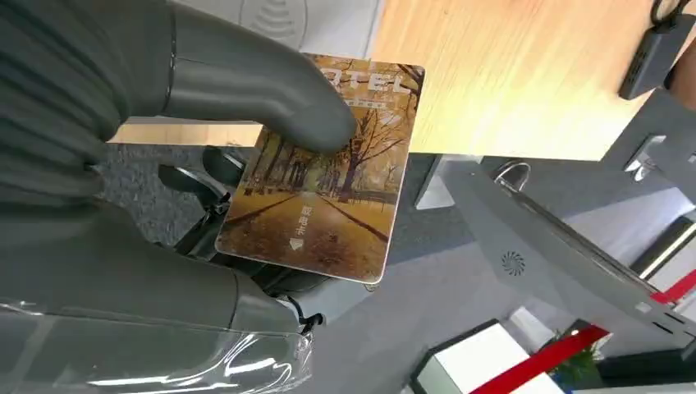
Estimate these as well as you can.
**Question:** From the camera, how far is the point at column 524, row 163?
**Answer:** Approximately 182.8 centimetres.

